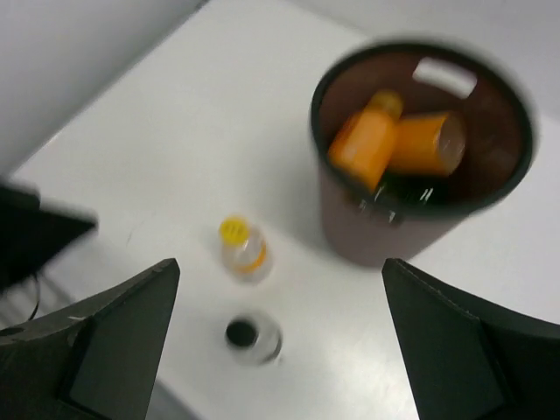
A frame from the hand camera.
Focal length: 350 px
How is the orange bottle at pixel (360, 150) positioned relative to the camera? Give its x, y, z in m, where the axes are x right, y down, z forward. (0.078, -0.063, 0.351)
